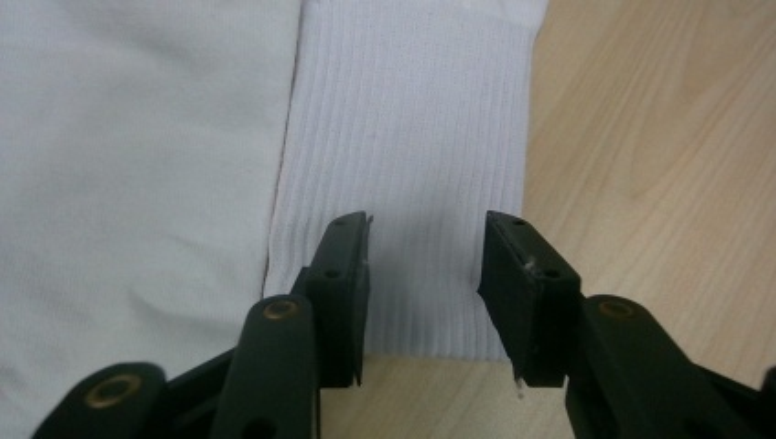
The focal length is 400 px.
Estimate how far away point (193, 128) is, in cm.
11.3
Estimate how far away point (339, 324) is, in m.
0.07
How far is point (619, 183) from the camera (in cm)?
12.9
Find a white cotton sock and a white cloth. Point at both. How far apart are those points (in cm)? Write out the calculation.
White cotton sock: at (409, 123), depth ≈ 12.2 cm
White cloth: at (147, 81), depth ≈ 11.3 cm
Difference in the image plane ≈ 7.6 cm
Depth difference = 12.2 − 11.3 = 0.9 cm
Total distance = √(difference in the image plane² + depth difference²) = √(7.6² + 0.9²) = 7.7 cm
